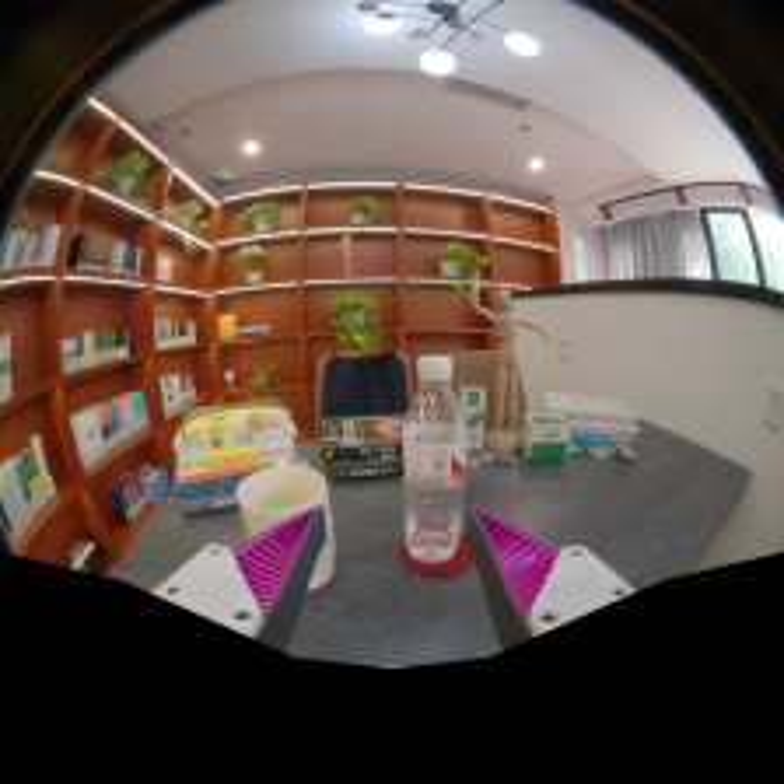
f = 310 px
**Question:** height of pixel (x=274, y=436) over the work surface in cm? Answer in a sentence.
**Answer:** Its height is 7.6 centimetres.

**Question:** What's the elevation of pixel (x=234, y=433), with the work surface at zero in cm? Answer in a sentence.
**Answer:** It's 8.8 centimetres up.

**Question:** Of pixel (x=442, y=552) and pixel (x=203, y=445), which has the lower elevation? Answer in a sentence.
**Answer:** Pixel (x=442, y=552) is lower.

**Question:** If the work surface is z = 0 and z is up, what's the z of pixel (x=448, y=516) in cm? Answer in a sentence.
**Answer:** It's 7.2 centimetres up.

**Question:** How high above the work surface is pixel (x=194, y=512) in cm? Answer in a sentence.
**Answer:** It's 0.0 centimetres up.

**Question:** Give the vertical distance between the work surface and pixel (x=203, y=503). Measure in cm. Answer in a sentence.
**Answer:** Its height is 2.0 centimetres.

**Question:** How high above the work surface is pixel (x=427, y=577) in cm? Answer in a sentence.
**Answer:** Its height is 0.0 centimetres.

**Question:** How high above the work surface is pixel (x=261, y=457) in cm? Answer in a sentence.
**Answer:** It's 5.4 centimetres up.

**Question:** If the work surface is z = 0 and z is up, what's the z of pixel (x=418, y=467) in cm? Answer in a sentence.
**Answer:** It's 12.7 centimetres up.

